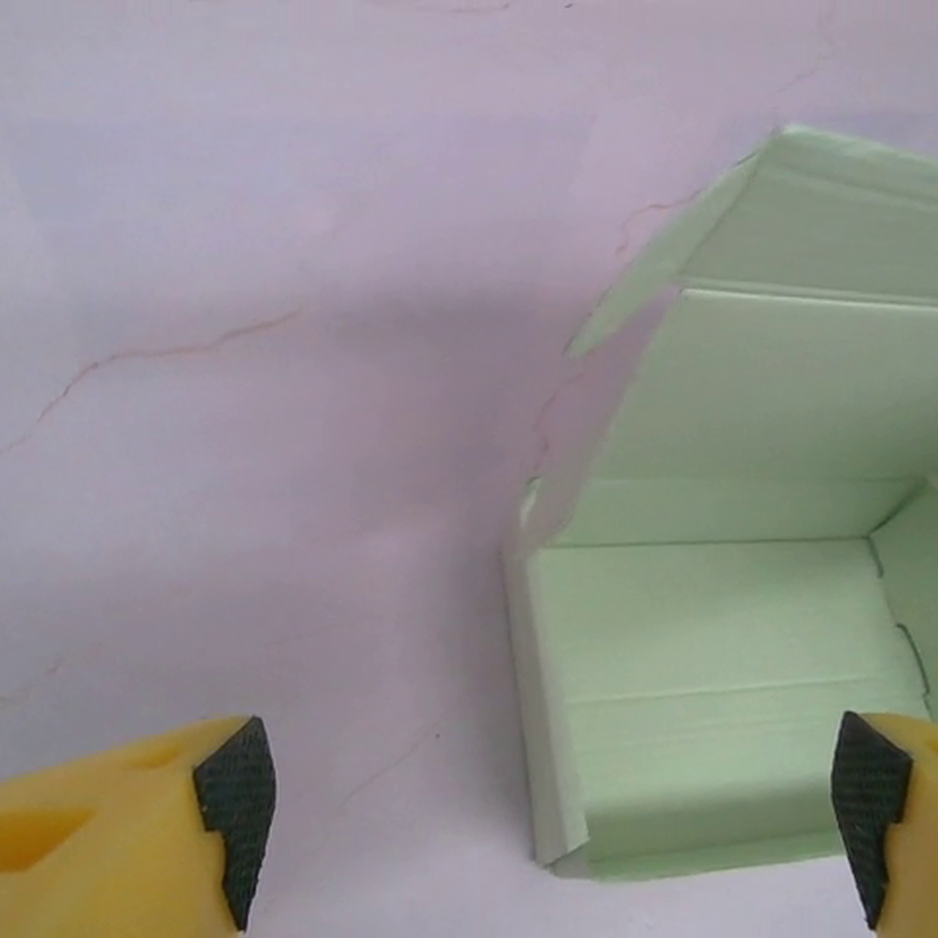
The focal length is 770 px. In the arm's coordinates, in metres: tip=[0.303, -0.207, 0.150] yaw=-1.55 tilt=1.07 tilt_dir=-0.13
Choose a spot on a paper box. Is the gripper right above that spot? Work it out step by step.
Paper box: pixel (895, 331)
Where the gripper would land: (421, 880)
Error right in the image: about 0.080 m
Error up in the image: about 0.096 m
Image right, in the arm's axes = (cos(yaw), sin(yaw)) = (cos(-1.55), sin(-1.55)) = (0.021, -1.000)
Image up, in the arm's axes = (-sin(yaw), cos(yaw)) = (1.000, 0.021)
Move = error right * image right + error up * image up = 0.080 * (0.021, -1.000) + 0.096 * (1.000, 0.021) = (0.098, -0.078) m
New position = tip + move = (0.303, -0.207) + (0.098, -0.078) = (0.401, -0.285) m
Distance to move = sqrt(0.098^2 + (-0.078)^2) = 0.125 m
Lined up (within 0.02 m)? 0.125 >= 0.02, so no
